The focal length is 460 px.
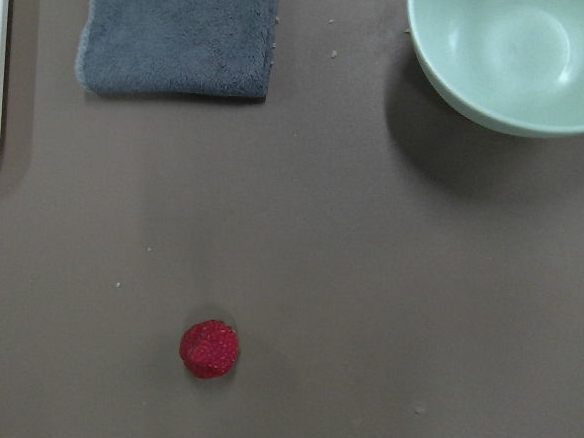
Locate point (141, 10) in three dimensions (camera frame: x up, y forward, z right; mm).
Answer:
(135, 296, -97)

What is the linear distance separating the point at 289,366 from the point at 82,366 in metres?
0.129

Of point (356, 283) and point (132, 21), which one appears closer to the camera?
point (356, 283)

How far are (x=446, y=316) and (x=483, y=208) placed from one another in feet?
0.210

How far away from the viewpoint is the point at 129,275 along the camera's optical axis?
28.6 centimetres

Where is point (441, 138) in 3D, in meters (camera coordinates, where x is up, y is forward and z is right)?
(0.047, 0.270, 0.087)

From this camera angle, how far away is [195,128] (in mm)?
292

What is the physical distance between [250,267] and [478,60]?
6.96 inches

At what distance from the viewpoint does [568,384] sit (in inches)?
9.64

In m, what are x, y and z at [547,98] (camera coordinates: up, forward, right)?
(0.066, 0.254, 0.140)

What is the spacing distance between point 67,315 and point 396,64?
255 millimetres

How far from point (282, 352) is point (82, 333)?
12.6cm

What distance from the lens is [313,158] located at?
0.915 ft

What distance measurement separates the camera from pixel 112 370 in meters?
0.280

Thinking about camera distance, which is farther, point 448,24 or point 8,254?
point 8,254

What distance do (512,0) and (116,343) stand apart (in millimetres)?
308

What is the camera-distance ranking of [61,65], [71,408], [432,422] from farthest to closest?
[61,65]
[71,408]
[432,422]

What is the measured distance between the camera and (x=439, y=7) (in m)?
0.247

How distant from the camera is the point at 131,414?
10.82 inches

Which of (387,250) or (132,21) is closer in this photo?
(387,250)

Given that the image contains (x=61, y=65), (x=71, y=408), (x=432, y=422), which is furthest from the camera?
(x=61, y=65)

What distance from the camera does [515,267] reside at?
0.838 ft

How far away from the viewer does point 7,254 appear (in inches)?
11.80
